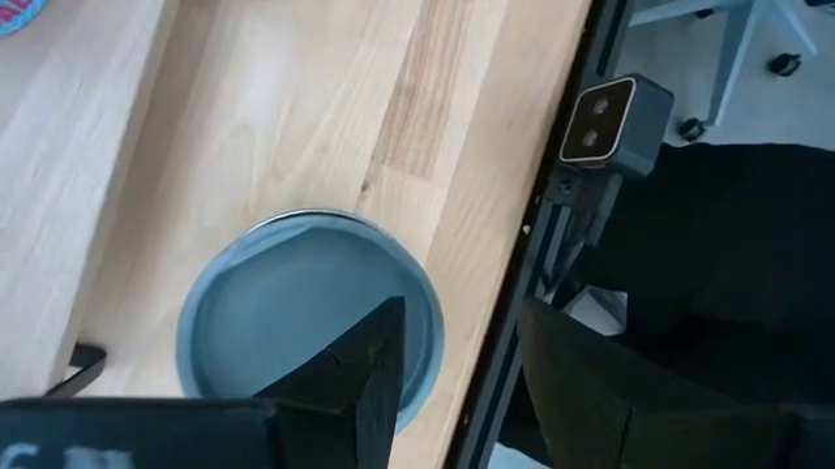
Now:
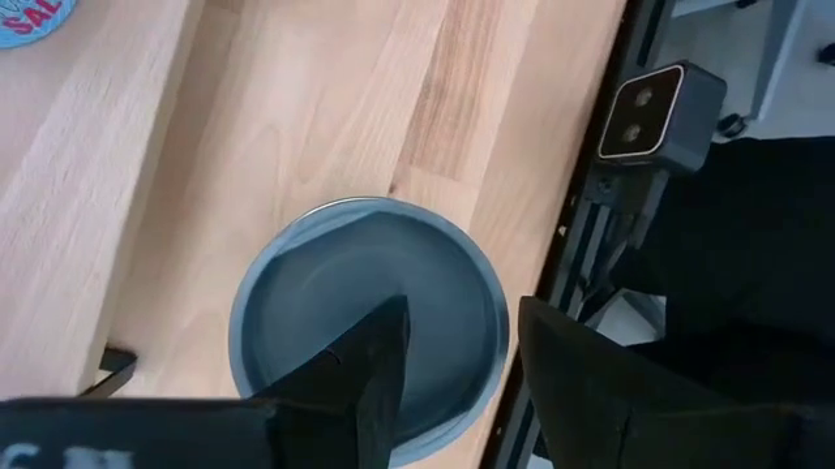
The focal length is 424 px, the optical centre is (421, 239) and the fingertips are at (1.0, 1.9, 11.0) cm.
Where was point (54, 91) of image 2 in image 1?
[24, 86]
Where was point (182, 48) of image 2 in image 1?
[157, 45]
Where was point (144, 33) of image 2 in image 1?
[118, 31]
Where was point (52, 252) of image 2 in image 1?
[21, 249]
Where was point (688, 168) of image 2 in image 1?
[639, 173]
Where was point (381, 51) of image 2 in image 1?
[355, 53]
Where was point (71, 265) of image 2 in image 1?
[40, 262]
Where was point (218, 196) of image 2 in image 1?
[192, 191]
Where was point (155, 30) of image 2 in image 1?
[129, 27]
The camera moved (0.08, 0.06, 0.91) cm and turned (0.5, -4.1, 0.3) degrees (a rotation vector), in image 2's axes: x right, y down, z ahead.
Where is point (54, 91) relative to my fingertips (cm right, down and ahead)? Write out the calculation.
Same point in image 1: (24, 86)
Lens distortion: small
With the camera's turn undone = (24, 86) rotated by (-0.5, 4.1, -0.3) degrees = (78, 101)
Disparity in x = 78 − 54 = 24 px
Pixels from centre = 78 − 421 = -343 px
Depth = (focal length × move right − pixels from centre × move ahead) / disparity = (424 × 0.08 − (-343) × 0.91) / 24 = (33.92 − (-312.13)) / 24 = 346.05 / 24 = 14.4 cm
Right of the camera ≈ -12.7 cm
Down from the camera ≈ -5.1 cm
From the fingertips = (right, down, depth) − fingertips = (-12.7, -5.1, 14.4) − (1.0, 1.9, 11.0) = (-13.7, -7.0, 3.4) cm
Between the fingers? no
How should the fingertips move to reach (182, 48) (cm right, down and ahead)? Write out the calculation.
Same point in image 1: (157, 45)
Lens distortion: small
With the camera's turn undone = (157, 45) rotated by (-0.5, 4.1, -0.3) degrees = (197, 58)
Disparity in x = 197 − 182 = 15 px
Pixels from centre = 197 − 421 = -224 px
Depth = (focal length × move right − pixels from centre × move ahead) / disparity = (424 × 0.08 − (-224) × 0.91) / 15 = (33.92 − (-203.84)) / 15 = 237.76 / 15 = 15.9 cm
Right of the camera = (x − centre x) × depth / focal length = (182 − 421) × 15.9 / 424 = -9.0 cm
Down from the camera = (y − centre y) × depth / focal length = (48 − 239) × 15.9 / 424 = -7.2 cm
From the fingertips = (right, down, depth) − fingertips = (-9.0, -7.2, 15.9) − (1.0, 1.9, 11.0) = (-10.0, -9.1, 4.9) cm
Between the fingers? no
